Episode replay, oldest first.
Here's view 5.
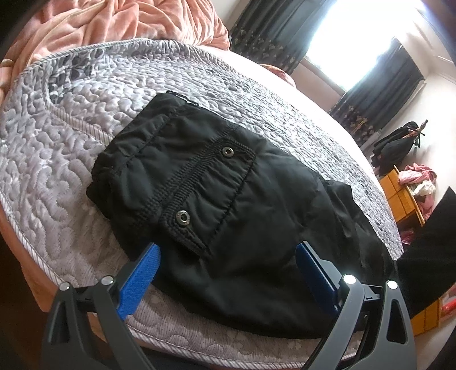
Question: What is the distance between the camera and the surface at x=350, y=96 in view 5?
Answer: 2206 mm

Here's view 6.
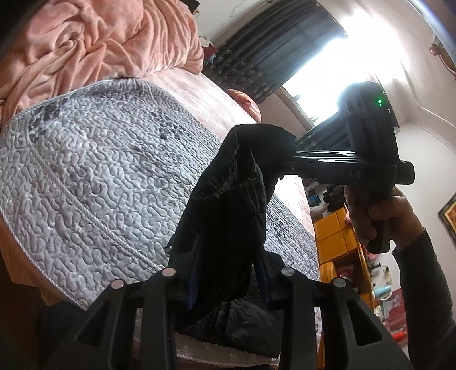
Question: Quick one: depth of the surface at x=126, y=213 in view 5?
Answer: 107 mm

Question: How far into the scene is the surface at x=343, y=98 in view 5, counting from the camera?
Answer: 2291 mm

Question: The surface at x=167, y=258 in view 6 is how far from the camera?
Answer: 327 mm

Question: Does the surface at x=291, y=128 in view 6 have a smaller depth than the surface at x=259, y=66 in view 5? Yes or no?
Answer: no

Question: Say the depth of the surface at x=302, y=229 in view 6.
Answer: 936 mm

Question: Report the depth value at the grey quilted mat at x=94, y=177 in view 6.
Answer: 289 mm

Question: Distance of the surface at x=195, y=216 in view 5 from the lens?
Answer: 130 mm

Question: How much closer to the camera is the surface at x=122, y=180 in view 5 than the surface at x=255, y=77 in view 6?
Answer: 2419 mm

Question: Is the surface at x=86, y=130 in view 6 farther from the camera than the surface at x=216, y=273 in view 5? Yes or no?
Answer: yes

